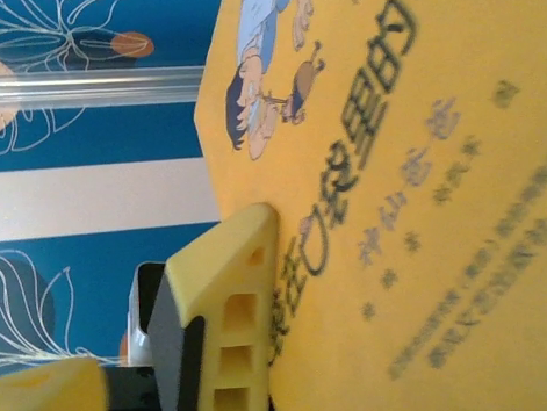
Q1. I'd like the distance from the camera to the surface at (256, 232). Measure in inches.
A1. Depth: 4.7 in.

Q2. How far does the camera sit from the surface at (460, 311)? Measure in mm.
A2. Roughly 63 mm.

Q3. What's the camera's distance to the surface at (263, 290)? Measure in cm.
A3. The camera is 12.0 cm from the surface at (263, 290).

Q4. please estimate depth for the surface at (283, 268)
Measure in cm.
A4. Depth: 11.9 cm.

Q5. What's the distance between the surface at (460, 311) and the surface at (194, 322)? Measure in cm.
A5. Roughly 6.9 cm.

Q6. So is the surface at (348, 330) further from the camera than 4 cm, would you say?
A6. yes

